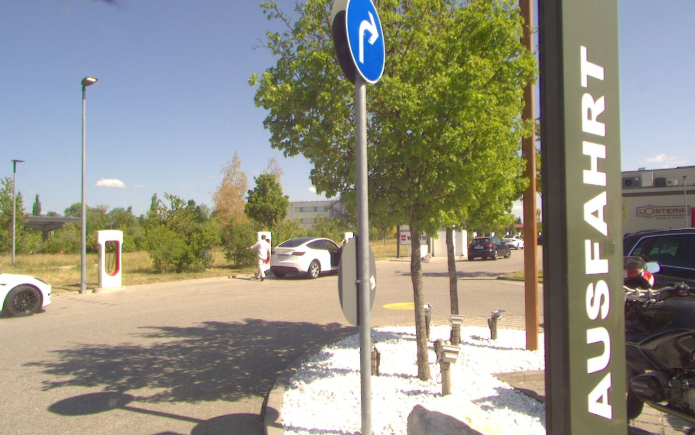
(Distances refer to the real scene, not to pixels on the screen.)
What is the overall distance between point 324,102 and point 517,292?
10.2 meters

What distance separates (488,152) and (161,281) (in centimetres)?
1490

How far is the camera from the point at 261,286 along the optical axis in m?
15.7

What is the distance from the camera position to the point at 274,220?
96.9ft

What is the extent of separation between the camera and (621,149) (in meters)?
2.27

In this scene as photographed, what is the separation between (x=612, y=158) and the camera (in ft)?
7.35

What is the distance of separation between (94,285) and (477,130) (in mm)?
14158

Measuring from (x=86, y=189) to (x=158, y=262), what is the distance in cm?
528

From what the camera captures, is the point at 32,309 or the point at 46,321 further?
the point at 32,309

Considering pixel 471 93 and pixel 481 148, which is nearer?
pixel 471 93

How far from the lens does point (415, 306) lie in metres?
9.88

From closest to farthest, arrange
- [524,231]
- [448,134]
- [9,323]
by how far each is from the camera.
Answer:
[448,134], [524,231], [9,323]

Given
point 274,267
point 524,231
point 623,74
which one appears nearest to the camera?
point 623,74

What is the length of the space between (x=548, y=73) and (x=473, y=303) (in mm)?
8706

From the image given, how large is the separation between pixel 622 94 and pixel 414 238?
8.21ft

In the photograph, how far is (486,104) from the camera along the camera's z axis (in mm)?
3379

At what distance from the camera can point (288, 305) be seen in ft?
34.4

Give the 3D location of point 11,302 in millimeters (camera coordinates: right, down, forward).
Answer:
(-7210, 1744, 9907)

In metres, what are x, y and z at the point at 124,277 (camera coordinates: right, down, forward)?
(-8.16, 2.11, 16.88)

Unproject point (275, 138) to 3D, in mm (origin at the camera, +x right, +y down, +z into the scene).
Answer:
(-671, -710, 4343)

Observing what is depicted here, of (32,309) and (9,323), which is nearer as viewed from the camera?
(9,323)

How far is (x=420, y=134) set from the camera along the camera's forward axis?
11.9 feet

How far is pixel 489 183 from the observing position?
13.7ft
